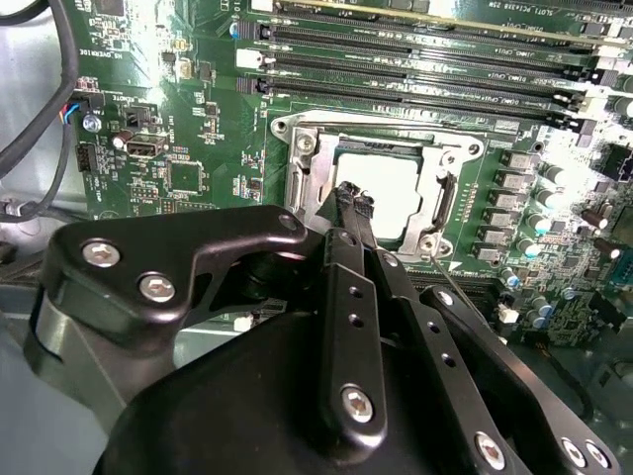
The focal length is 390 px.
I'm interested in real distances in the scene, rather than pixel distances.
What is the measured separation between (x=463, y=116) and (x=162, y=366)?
0.549ft

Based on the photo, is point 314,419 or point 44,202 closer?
point 314,419

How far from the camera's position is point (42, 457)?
0.16m

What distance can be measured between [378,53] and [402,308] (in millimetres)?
117

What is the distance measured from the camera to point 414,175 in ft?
0.62

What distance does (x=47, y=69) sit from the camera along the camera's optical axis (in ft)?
0.60

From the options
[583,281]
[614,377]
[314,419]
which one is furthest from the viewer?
[583,281]

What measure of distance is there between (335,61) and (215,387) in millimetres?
146

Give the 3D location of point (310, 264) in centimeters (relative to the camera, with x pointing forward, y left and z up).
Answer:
(11.5, 0.2, -0.9)

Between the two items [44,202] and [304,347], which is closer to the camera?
[304,347]

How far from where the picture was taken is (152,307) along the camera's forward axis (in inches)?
2.71

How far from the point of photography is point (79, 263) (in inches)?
2.75

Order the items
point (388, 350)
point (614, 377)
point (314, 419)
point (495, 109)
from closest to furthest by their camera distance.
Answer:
point (314, 419) < point (388, 350) < point (495, 109) < point (614, 377)

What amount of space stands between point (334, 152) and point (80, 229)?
12.6 cm

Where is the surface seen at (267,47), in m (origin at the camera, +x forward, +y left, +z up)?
(0.164, 0.020, 0.079)

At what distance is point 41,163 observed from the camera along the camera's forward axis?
0.669 feet

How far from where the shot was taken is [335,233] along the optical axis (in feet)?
0.41

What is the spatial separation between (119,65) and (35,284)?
0.15 metres

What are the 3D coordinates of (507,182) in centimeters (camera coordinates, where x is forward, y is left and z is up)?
(19.1, -9.4, 2.6)

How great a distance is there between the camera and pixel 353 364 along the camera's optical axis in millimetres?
73

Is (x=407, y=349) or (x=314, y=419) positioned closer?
(x=314, y=419)

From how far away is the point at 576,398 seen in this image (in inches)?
8.34
